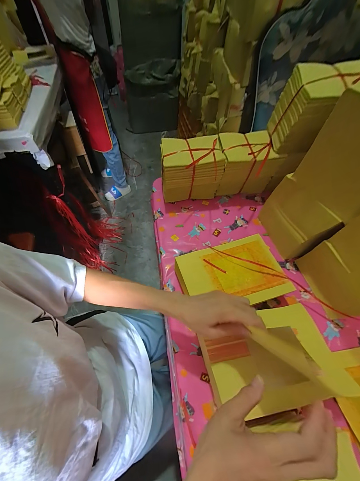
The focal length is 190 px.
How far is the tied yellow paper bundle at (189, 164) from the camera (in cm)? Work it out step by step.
Edge pixels: (193, 137), (193, 199)
True size: about 18.8 cm
Apparent size = 199 - 137 = 62 px
Depth = focal length * true size / apparent size = 190 * 18.8 / 62 = 57.6 cm
